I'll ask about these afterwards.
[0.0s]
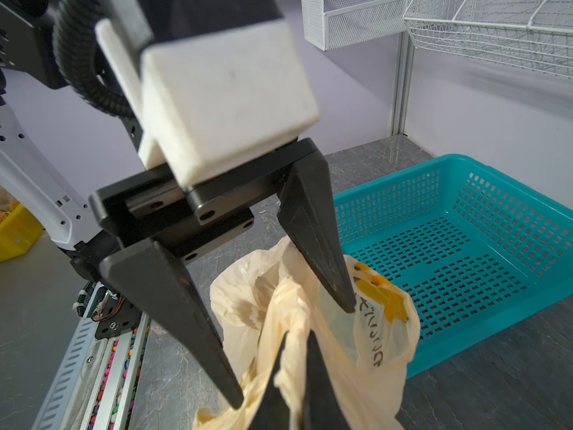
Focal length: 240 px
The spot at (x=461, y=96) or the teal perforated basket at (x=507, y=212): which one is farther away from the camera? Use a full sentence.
Seen from the camera, of the spot at (x=461, y=96) and the teal perforated basket at (x=507, y=212) the further one is the spot at (x=461, y=96).

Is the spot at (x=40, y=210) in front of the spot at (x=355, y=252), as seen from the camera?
yes

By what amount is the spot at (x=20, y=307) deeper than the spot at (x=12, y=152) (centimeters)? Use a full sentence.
Behind the spot at (x=12, y=152), at a greater camera distance, sits the spot at (x=20, y=307), by 22 cm.

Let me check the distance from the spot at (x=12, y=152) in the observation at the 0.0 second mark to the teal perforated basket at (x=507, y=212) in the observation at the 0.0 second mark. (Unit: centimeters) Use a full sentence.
The spot at (x=12, y=152) in the observation at the 0.0 second mark and the teal perforated basket at (x=507, y=212) in the observation at the 0.0 second mark sit about 70 cm from each other.

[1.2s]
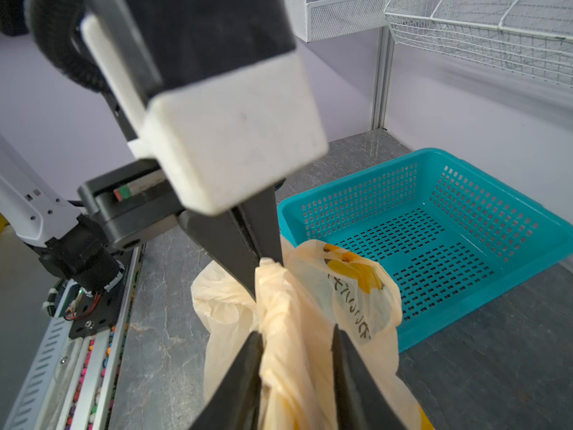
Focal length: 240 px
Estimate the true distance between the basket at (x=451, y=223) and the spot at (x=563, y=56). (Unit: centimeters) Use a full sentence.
The distance separating the basket at (x=451, y=223) and the spot at (x=563, y=56) is roughly 29 cm.

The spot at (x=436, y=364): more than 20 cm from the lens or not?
yes

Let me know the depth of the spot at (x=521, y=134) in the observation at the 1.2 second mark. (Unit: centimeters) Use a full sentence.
In camera coordinates, the spot at (x=521, y=134) in the observation at the 1.2 second mark has a depth of 41 cm.

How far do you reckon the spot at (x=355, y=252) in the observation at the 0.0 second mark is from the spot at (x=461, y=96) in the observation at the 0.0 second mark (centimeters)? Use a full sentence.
The spot at (x=461, y=96) in the observation at the 0.0 second mark lies at a distance from the spot at (x=355, y=252) in the observation at the 0.0 second mark of about 42 cm.

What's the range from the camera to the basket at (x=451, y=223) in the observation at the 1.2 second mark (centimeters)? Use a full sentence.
Relative to the camera, the basket at (x=451, y=223) in the observation at the 1.2 second mark sits at a depth of 45 cm.

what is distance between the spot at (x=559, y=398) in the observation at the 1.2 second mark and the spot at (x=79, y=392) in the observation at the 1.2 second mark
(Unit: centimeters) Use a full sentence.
The straight-line distance between the spot at (x=559, y=398) in the observation at the 1.2 second mark and the spot at (x=79, y=392) in the observation at the 1.2 second mark is 62 cm.

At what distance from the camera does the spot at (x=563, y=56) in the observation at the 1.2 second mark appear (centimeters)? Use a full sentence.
Seen from the camera, the spot at (x=563, y=56) in the observation at the 1.2 second mark lies at a depth of 22 cm.

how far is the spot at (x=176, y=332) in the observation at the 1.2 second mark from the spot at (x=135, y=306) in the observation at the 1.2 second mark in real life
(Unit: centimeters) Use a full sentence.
The direct distance between the spot at (x=135, y=306) in the observation at the 1.2 second mark and the spot at (x=176, y=332) in the observation at the 1.2 second mark works out to 10 cm.

